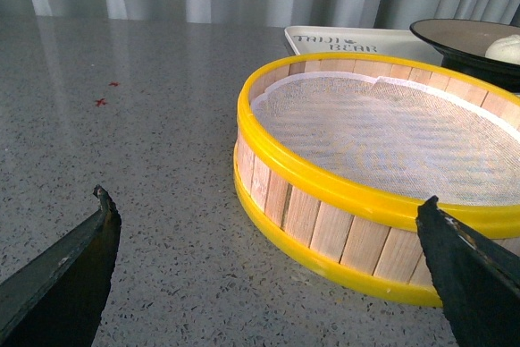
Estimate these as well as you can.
With 10 centimeters more along my pointing direction, would I still be short of the yellow-rimmed wooden steamer basket at pixel (350, 230)? Return a boolean. false
What vertical correction in the tool frame aligns the tool tip with the yellow-rimmed wooden steamer basket at pixel (350, 230), in cm? down by 6.3 centimeters
gripper to the yellow-rimmed wooden steamer basket at pixel (350, 230): go left or go right? right
